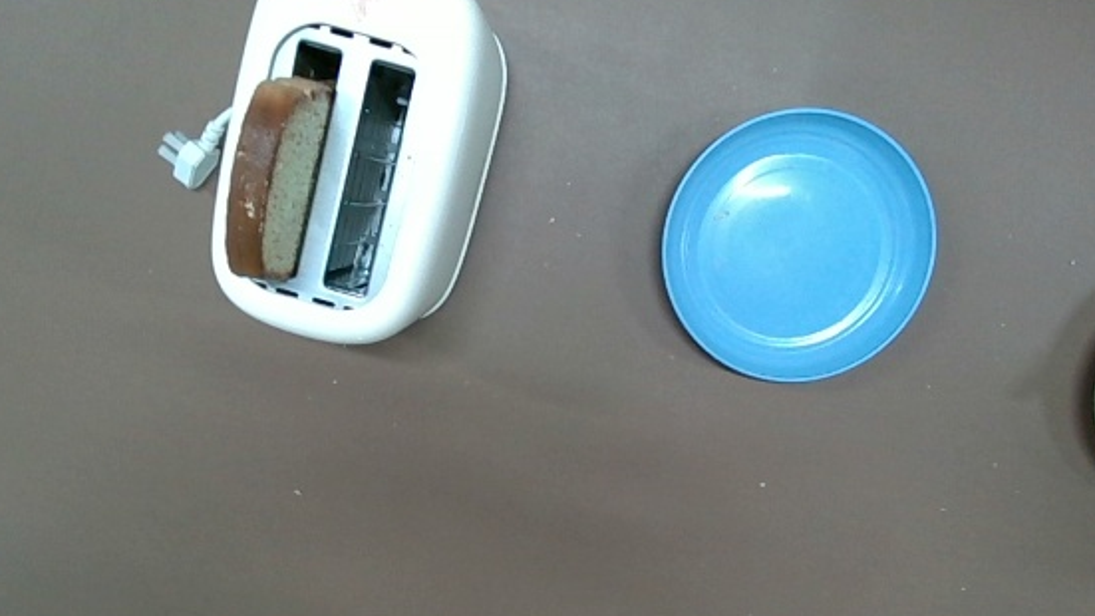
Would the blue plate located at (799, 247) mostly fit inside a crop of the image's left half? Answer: No.
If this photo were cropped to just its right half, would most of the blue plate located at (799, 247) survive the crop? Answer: Yes.
